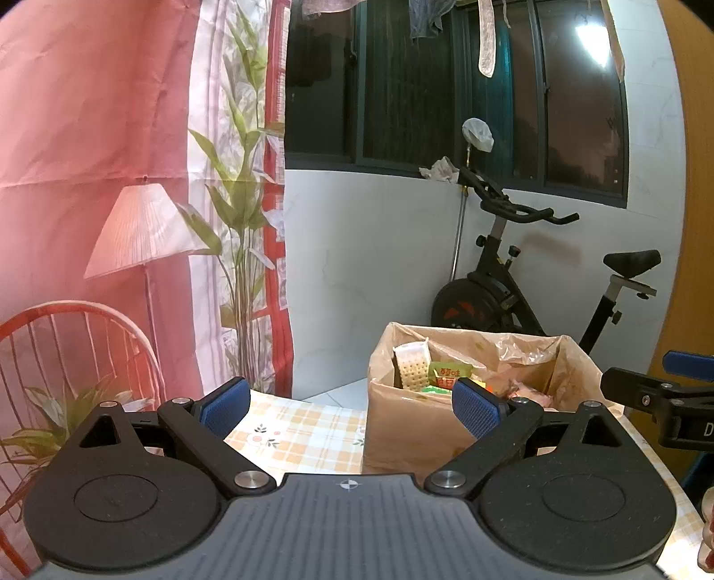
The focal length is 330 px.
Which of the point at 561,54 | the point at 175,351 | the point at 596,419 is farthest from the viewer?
the point at 561,54

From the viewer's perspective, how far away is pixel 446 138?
169.0 cm

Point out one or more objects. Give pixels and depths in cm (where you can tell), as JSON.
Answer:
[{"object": "printed backdrop", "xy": [134, 201], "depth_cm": 38.7}, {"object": "cardboard box", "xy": [402, 428], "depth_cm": 31.6}, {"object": "checked tablecloth", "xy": [304, 437], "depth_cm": 54.2}, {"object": "white cracker pack", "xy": [413, 368], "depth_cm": 46.5}, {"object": "wooden panel", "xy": [696, 223]}]

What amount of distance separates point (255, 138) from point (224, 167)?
0.137 meters

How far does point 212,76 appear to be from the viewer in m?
0.477

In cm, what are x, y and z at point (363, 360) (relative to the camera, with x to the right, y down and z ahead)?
(6.6, 27.7, 157.4)

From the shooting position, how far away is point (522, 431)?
7.5 cm

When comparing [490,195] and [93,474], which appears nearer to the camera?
[93,474]

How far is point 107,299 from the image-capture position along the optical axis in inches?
14.34

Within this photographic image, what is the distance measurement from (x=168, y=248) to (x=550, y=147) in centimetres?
171.1

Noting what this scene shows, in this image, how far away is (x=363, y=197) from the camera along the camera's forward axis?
1345mm

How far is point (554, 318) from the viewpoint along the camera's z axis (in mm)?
1350

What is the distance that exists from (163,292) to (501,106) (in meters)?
1.956

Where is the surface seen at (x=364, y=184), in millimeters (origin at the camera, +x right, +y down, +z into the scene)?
(63, -492, 1333)

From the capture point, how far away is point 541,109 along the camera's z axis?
129.8 cm

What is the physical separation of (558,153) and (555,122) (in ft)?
0.561

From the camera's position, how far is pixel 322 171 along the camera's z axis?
3.951 ft

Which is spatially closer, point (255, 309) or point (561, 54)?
point (255, 309)
